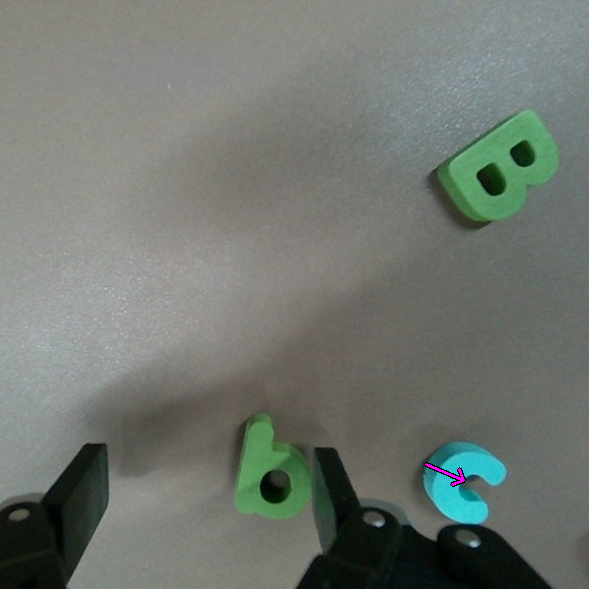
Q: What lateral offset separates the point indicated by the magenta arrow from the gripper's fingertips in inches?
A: right by 3.5
